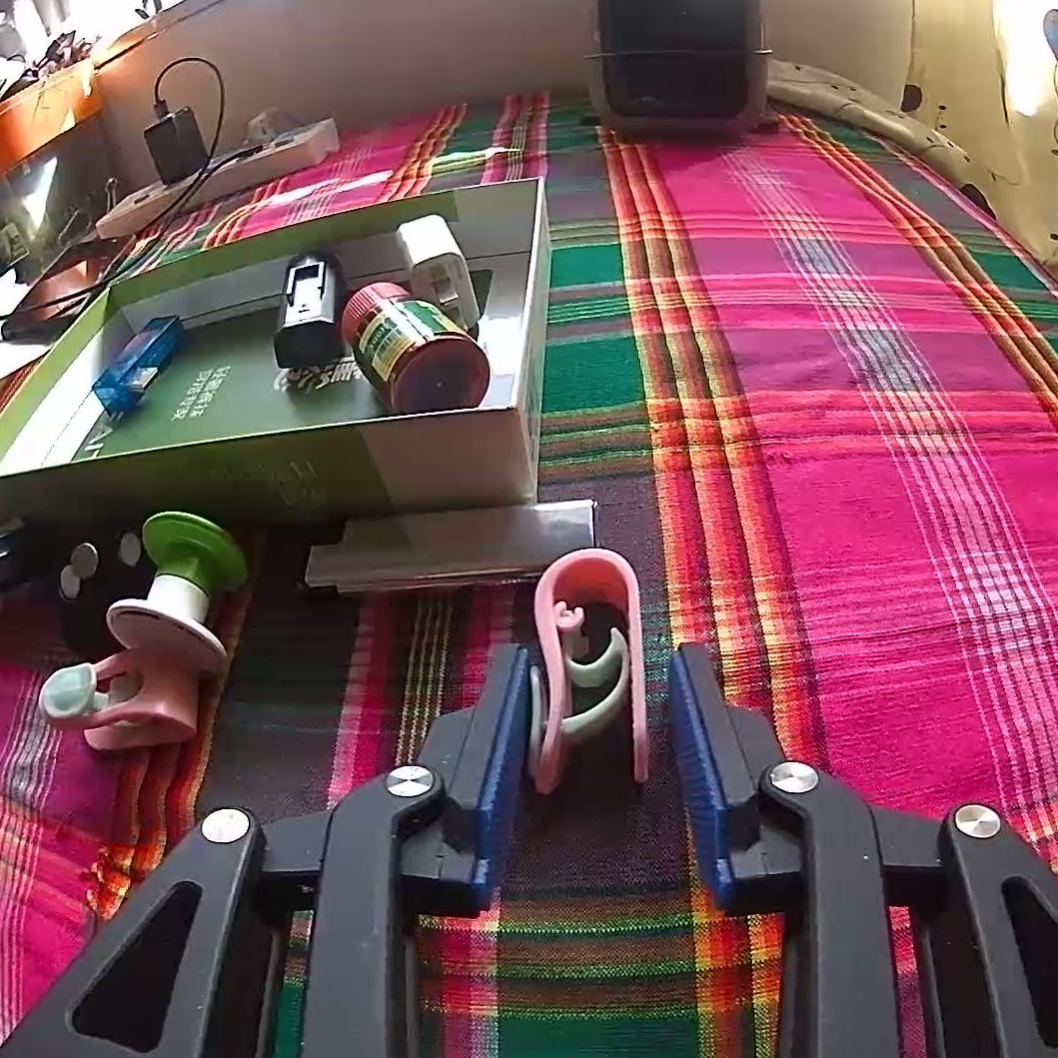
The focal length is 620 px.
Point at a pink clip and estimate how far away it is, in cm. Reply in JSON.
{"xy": [582, 579], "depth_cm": 12.9}
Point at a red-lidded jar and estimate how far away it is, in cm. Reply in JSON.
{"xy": [416, 354], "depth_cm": 15.8}
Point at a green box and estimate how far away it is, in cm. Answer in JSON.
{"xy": [216, 449], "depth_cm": 13.9}
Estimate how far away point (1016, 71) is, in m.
0.319
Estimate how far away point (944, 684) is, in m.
0.119
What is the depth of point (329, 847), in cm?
6.2
